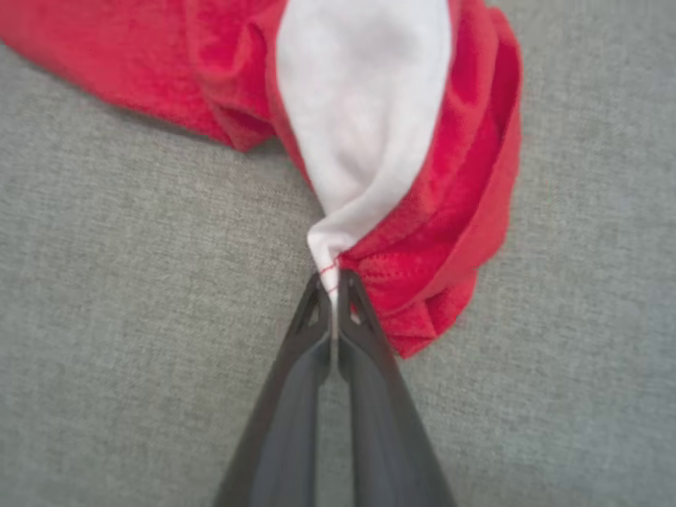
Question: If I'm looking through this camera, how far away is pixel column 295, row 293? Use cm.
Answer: 8.9 cm.

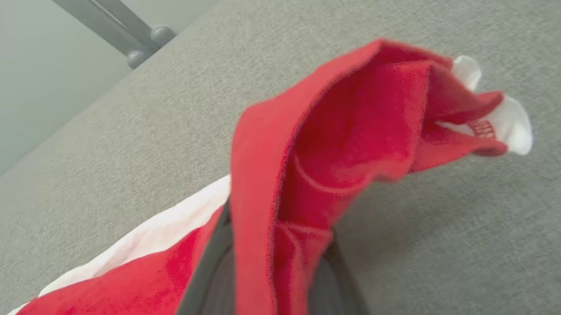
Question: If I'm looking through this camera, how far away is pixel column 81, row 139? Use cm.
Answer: 33.2 cm.

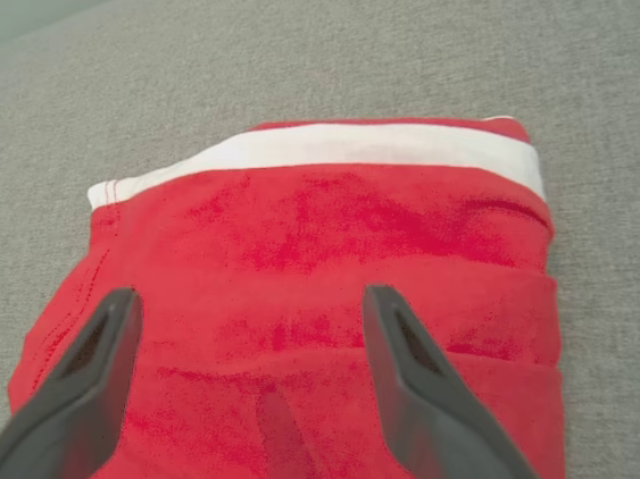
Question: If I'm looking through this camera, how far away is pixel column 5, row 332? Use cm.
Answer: 23.5 cm.

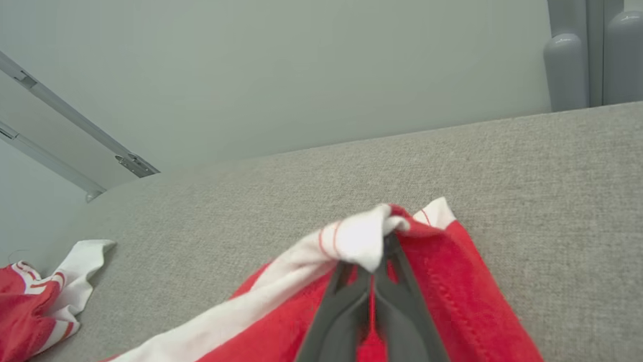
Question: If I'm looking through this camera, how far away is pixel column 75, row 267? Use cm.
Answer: 27.7 cm.

